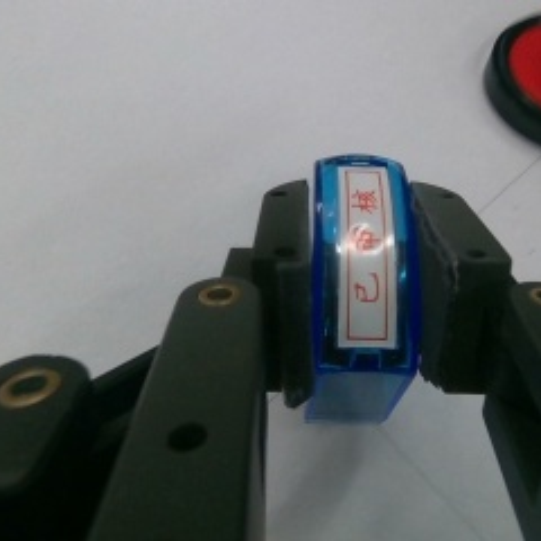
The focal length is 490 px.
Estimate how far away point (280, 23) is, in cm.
21.5
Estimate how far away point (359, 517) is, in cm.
13.4
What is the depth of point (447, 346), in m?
0.090
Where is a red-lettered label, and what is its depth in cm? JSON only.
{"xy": [368, 273], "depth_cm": 9.7}
